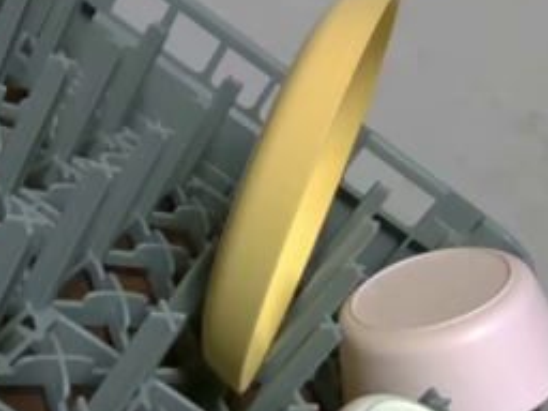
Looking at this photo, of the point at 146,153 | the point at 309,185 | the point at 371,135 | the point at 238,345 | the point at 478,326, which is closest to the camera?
the point at 309,185

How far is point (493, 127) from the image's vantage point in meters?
0.573

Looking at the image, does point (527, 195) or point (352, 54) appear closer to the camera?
point (352, 54)

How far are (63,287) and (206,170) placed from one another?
0.559 feet

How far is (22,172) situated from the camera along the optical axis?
1.156ft

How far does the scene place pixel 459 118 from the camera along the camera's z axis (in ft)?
1.891

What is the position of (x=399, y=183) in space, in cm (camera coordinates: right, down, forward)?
(11.1, -1.9, 60.9)

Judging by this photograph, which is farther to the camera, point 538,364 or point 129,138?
point 129,138

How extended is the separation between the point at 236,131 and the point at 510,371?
10.12 inches

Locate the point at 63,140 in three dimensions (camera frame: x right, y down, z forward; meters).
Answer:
(-0.122, -0.037, 0.419)

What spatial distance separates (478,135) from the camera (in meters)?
0.578

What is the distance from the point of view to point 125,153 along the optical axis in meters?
0.453

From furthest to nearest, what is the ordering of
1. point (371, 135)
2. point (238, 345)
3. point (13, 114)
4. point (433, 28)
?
point (433, 28), point (371, 135), point (13, 114), point (238, 345)

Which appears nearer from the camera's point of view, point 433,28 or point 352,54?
point 352,54

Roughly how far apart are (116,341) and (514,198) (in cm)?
39.4

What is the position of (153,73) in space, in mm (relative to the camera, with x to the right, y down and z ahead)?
(-80, -88, 483)

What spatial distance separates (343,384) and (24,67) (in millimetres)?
286

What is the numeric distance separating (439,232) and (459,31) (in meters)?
0.184

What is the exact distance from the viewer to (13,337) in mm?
287

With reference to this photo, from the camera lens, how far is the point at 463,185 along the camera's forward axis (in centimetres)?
59.6

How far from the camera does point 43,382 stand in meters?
0.279

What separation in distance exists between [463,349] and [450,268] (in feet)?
0.201

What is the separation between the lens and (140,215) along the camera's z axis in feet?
1.309
